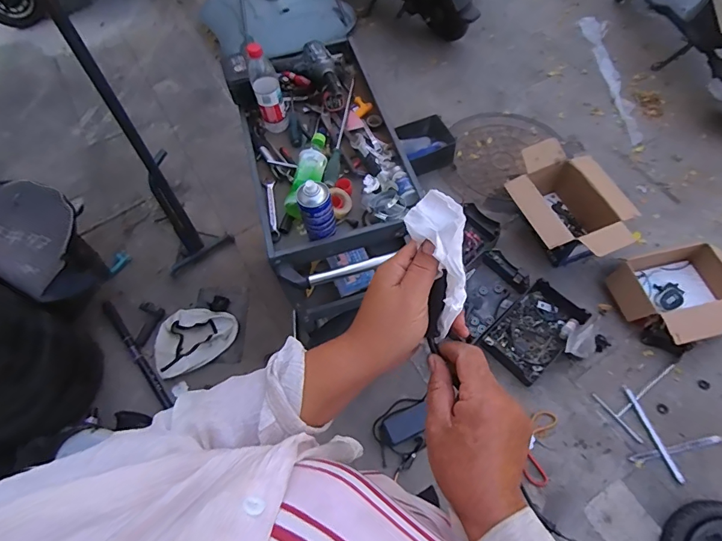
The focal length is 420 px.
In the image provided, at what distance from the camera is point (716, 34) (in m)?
1.868

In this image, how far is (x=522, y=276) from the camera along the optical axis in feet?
5.023

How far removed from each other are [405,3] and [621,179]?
1.607 meters

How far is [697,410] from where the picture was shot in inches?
54.22

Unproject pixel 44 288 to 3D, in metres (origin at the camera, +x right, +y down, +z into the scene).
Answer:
(-1.023, 0.057, 1.404)

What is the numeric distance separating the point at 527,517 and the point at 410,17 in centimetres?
274.4

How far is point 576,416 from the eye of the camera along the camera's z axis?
138.1cm

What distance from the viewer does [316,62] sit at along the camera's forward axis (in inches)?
41.98

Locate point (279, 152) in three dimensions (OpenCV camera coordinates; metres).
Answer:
(-0.204, -0.299, 1.061)

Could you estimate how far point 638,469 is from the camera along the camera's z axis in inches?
51.48

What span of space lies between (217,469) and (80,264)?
146.5 centimetres

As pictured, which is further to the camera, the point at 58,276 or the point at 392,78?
the point at 392,78

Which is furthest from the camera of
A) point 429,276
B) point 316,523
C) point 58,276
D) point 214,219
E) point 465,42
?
point 465,42

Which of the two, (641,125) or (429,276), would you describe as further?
(641,125)

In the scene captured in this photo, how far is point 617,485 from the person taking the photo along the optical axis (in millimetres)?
1288

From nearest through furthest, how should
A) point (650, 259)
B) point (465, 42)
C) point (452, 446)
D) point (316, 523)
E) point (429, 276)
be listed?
point (316, 523), point (452, 446), point (429, 276), point (650, 259), point (465, 42)

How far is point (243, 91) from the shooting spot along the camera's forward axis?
1088 millimetres

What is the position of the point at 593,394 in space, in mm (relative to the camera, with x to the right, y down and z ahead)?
(778, 413, 1409)

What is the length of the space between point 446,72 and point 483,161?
690 millimetres

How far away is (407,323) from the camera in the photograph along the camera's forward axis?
342 mm

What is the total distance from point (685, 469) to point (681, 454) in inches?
1.69

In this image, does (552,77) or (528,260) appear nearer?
(528,260)

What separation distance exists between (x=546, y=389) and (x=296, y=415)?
129.0 cm
